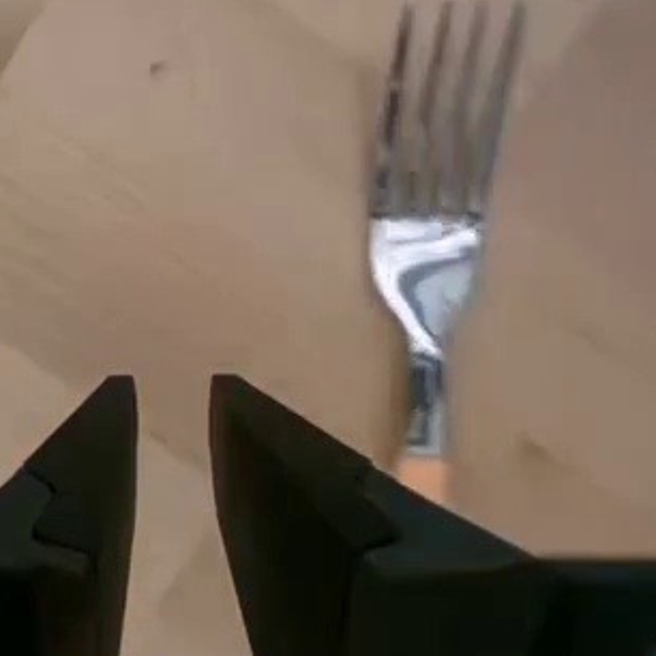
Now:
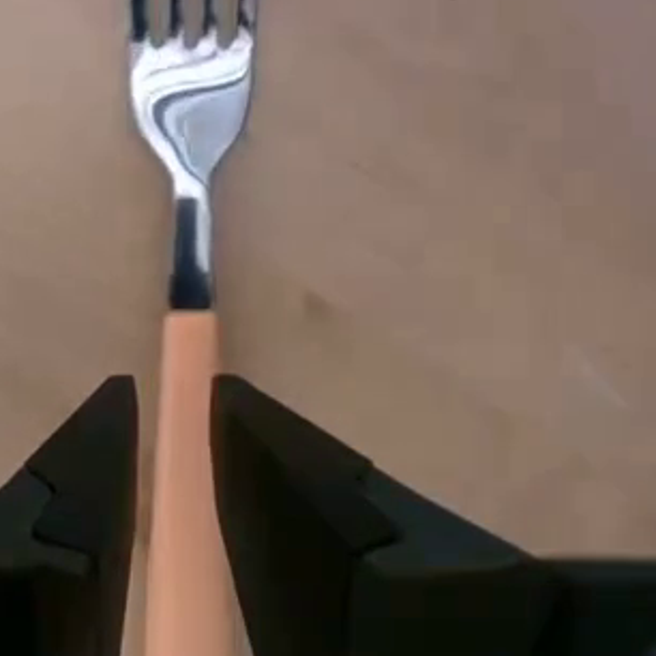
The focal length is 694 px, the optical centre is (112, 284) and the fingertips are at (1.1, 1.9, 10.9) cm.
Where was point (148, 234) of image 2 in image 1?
[388, 391]
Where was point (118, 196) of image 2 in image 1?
[359, 353]
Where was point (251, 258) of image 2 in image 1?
[481, 414]
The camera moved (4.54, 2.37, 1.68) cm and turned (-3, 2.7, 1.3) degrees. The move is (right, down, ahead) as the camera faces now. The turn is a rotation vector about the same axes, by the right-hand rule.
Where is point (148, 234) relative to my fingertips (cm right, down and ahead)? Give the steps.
Match in image 1: (388, 391)
Lens distortion: small
Without the rotation = (388, 391) rotated by (3, -2.7, -1.3) degrees = (351, 347)
Parallax in x = 351 - 148 = 203 px
Pixels from centre = 351 - 112 = 239 px
Depth = (focal length * move right - pixels from centre * move ahead) / parallax = (694 * 4.54 - 239 * 1.68) / 203 = (3150.76 - 401.52) / 203 = 2749.24 / 203 = 13.5 cm
Right of the camera = (x - centre x) * depth / focal length = (148 - 112) * 13.5 / 694 = 0.7 cm
Down from the camera = (y - centre y) * depth / focal length = (234 - 284) * 13.5 / 694 = -1.0 cm
From the fingertips = (right, down, depth) - fingertips = (0.7, -1.0, 13.5) - (1.1, 1.9, 10.9) = (-0.4, -2.9, 2.6) cm
Between the fingers? no
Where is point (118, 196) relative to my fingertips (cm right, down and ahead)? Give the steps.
Match in image 1: (359, 353)
Lens distortion: small
Without the rotation = (359, 353) rotated by (3, -2.7, -1.3) degrees = (323, 311)
Parallax in x = 323 - 118 = 205 px
Pixels from centre = 323 - 112 = 211 px
Depth = (focal length * move right - pixels from centre * move ahead) / parallax = (694 * 4.54 - 211 * 1.68) / 205 = (3150.76 - 354.48) / 205 = 2796.28 / 205 = 13.6 cm
Right of the camera = (x - centre x) * depth / focal length = (118 - 112) * 13.6 / 694 = 0.1 cm
Down from the camera = (y - centre y) * depth / focal length = (196 - 284) * 13.6 / 694 = -1.7 cm
From the fingertips = (right, down, depth) - fingertips = (0.1, -1.7, 13.6) - (1.1, 1.9, 10.9) = (-1.0, -3.6, 2.7) cm
Between the fingers? no
